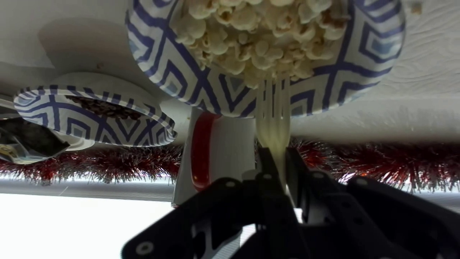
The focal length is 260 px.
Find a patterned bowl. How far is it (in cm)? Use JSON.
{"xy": [212, 86], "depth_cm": 20.6}
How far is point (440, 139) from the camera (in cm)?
33.9
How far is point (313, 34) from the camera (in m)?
0.157
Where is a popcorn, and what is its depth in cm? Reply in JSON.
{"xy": [248, 39], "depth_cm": 17.1}
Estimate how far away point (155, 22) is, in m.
0.131
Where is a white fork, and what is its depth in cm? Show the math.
Position in the image: (274, 130)
Opposite edges: (255, 136), (290, 136)
Size in the image = 290 - 255 = 35 px
Actual size ≈ 2.2 cm
Distance = focal length * actual size / size in the image = 260 * 2.2 / 35 = 16.3 cm
